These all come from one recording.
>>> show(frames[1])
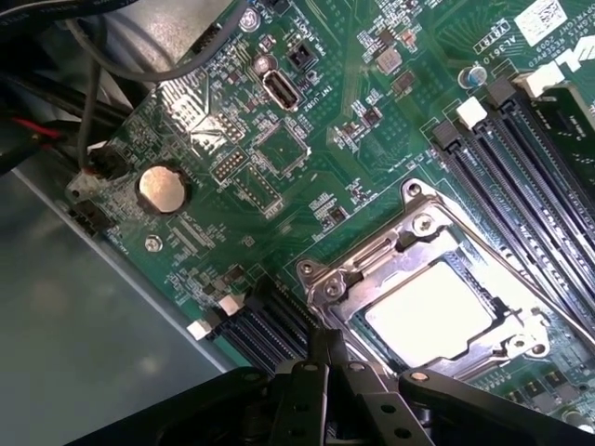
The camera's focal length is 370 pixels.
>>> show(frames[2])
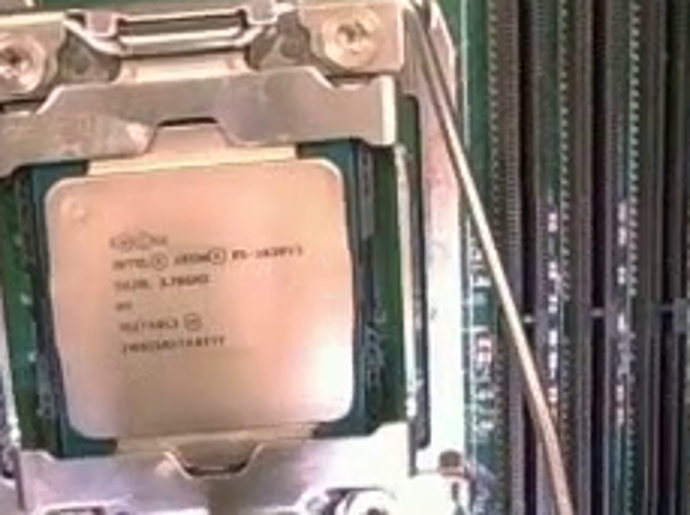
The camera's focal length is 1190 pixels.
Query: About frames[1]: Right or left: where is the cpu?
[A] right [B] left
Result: A
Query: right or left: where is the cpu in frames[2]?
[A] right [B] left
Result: B
